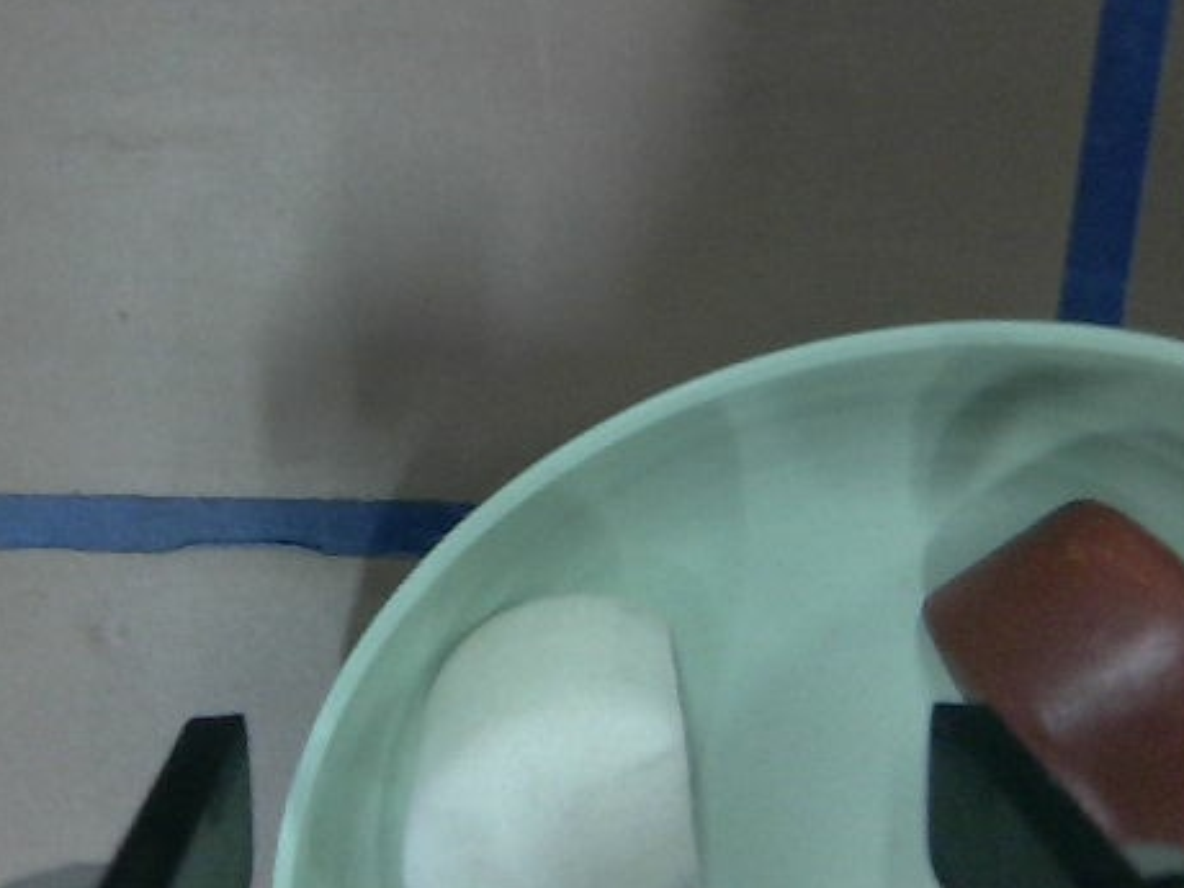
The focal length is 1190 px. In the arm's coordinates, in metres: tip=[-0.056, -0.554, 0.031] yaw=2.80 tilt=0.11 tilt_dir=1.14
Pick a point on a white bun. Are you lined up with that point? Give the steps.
White bun: pixel (546, 783)
Going straight down, the gripper lands at: (580, 751)
Error right in the picture ≈ -0.005 m
Error up in the picture ≈ -0.002 m
Picture right, in the arm's axes = (cos(yaw), sin(yaw)) = (cos(2.80), sin(2.80)) = (-0.942, 0.335)
Picture up, in the arm's axes = (-sin(yaw), cos(yaw)) = (-0.335, -0.942)
Move = error right · picture right + error up · picture up = -0.005 · (-0.942, 0.335) + (-0.002) · (-0.335, -0.942) = (0.005, 0.000) m
Target = tip + move = (-0.056, -0.554) + (0.005, 0.000) = (-0.051, -0.554) m
Distance to move = √(0.005² + 0.000²) = 0.005 m
Lined up (within 0.02 m)? 0.005 < 0.02, so yes
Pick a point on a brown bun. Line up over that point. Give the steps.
Brown bun: pixel (1113, 667)
Going straight down, the gripper lands at: (580, 751)
Error right in the picture ≈ 0.072 m
Error up in the picture ≈ 0.010 m
Picture right, in the arm's axes = (cos(yaw), sin(yaw)) = (cos(2.80), sin(2.80)) = (-0.942, 0.335)
Picture up, in the arm's axes = (-sin(yaw), cos(yaw)) = (-0.335, -0.942)
Move = error right · picture right + error up · picture up = 0.072 · (-0.942, 0.335) + 0.010 · (-0.335, -0.942) = (-0.071, 0.015) m
Target = tip + move = (-0.056, -0.554) + (-0.071, 0.015) = (-0.127, -0.539) m
Distance to move = √((-0.071)² + 0.015²) = 0.073 m
Lined up already (within 0.02 m)? 0.073 ≥ 0.02, so no
